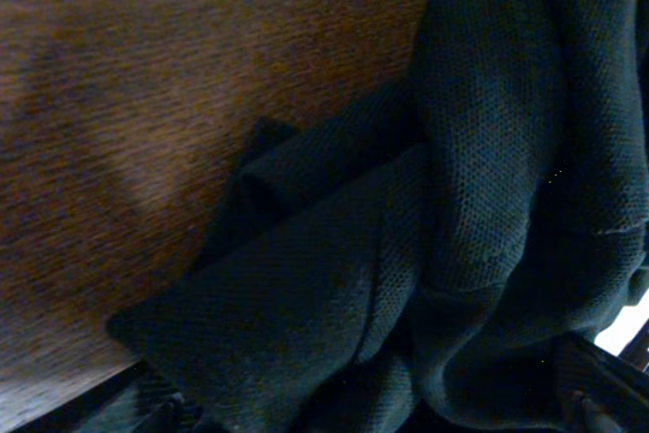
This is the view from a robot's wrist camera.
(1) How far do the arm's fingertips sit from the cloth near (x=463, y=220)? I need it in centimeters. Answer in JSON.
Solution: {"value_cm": 4}
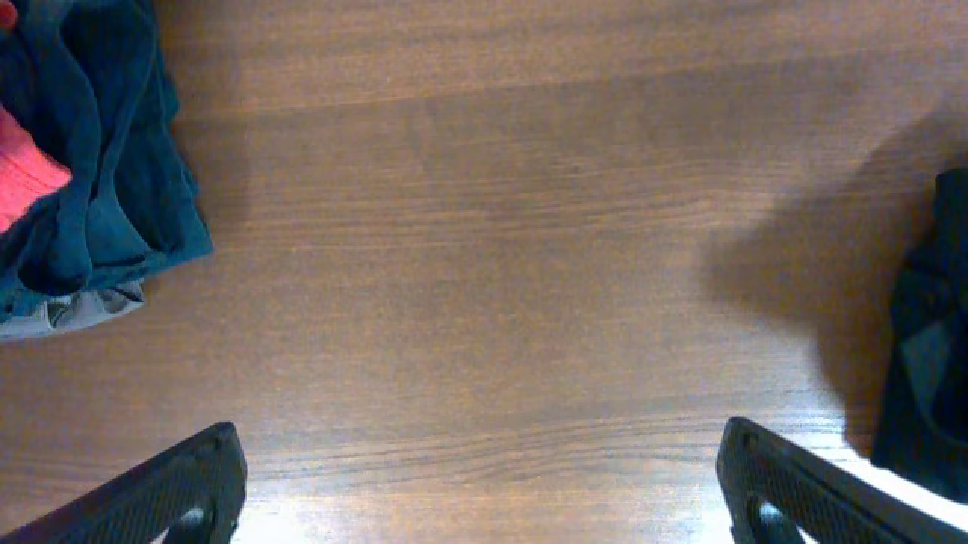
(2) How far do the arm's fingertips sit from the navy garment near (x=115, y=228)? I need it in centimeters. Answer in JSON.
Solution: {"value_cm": 31}
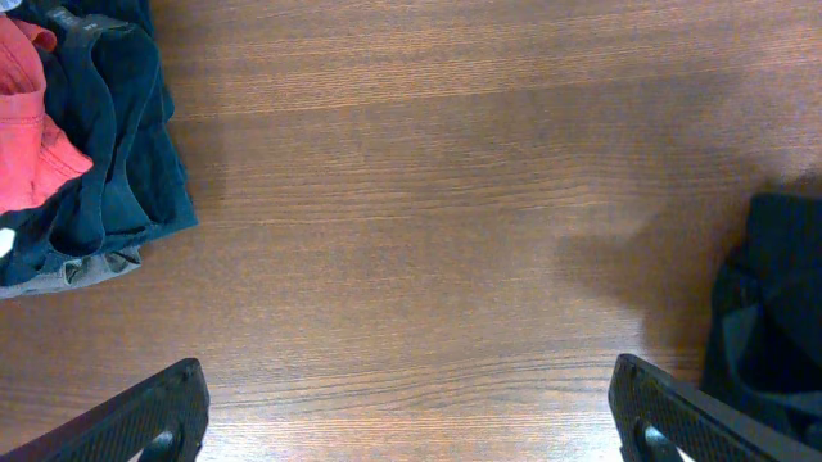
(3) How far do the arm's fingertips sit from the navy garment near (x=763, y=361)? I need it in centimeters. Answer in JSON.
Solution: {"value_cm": 37}
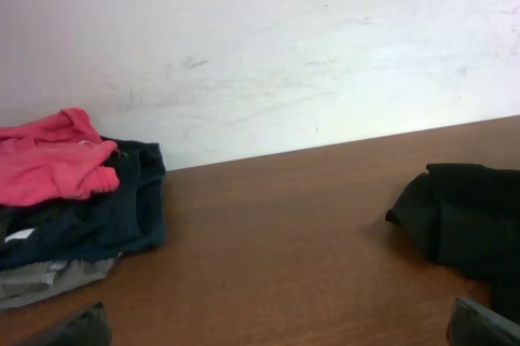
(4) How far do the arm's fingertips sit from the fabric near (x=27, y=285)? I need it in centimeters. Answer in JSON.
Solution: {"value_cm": 36}
